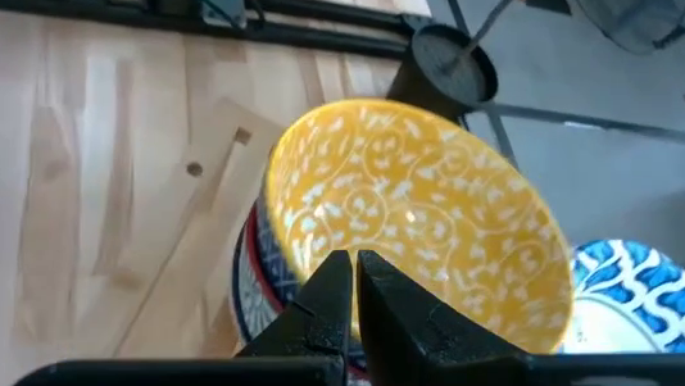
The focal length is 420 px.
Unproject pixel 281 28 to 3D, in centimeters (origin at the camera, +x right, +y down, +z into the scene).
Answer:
(-7.8, -20.7, 53.2)

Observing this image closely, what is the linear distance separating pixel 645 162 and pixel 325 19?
2.404 meters

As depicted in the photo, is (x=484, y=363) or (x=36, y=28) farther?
(x=36, y=28)

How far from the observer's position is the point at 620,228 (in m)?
2.010

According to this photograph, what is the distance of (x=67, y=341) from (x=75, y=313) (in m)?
0.022

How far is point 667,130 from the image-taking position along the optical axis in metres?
2.567

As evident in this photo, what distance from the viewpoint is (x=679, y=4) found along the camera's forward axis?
2.842 metres

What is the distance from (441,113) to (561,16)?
266.7cm

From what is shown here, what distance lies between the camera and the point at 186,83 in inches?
18.04

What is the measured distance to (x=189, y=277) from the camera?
14.54 inches

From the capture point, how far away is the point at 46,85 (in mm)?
394

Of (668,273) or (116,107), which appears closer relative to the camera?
(668,273)

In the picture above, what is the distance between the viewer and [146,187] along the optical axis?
1.284ft

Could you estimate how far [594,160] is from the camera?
2148 millimetres

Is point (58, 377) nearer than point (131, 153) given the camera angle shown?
Yes

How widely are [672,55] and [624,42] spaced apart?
0.496 meters

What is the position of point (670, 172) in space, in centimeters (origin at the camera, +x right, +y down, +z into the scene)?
(179.1, -11.1, 238.2)
